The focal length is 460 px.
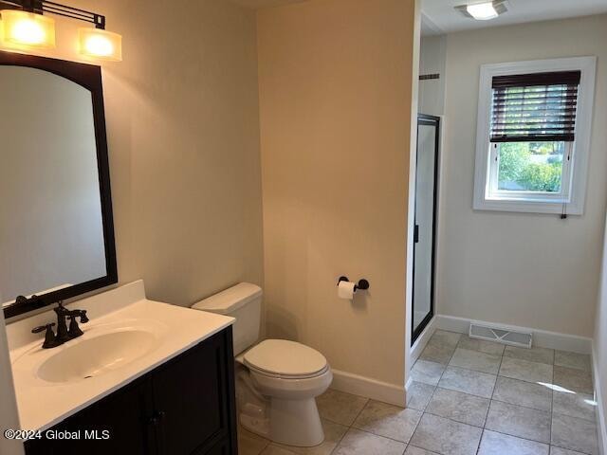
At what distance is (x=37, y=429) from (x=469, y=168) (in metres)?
3.28

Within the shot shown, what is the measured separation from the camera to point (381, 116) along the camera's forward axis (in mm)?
2561

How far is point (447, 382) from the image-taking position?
9.96ft

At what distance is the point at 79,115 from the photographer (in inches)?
71.4

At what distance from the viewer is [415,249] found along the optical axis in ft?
10.8

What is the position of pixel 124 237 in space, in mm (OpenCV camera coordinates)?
(-806, 45, 2055)

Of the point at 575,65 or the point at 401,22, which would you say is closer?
the point at 401,22

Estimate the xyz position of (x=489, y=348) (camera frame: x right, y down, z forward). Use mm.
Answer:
(1441, 935, 3525)

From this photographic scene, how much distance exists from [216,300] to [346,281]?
809 millimetres

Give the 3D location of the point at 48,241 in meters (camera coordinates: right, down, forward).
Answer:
(-0.98, 0.05, 1.75)

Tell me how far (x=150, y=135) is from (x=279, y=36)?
1113 millimetres

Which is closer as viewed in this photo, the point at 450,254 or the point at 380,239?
the point at 380,239

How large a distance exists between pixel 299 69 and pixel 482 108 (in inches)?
61.4

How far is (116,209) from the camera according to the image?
2000 mm

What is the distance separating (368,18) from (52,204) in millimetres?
1854

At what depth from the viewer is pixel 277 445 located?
2461 millimetres

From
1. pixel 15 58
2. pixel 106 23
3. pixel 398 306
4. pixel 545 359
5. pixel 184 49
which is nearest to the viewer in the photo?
pixel 15 58

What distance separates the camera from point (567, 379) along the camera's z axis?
10.0ft

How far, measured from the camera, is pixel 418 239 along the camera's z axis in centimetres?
334

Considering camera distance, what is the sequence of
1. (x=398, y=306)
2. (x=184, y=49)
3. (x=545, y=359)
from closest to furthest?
(x=184, y=49), (x=398, y=306), (x=545, y=359)

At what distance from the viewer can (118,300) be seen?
6.61 ft

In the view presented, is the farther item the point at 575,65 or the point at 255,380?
the point at 575,65

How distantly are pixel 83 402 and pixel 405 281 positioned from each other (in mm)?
1827
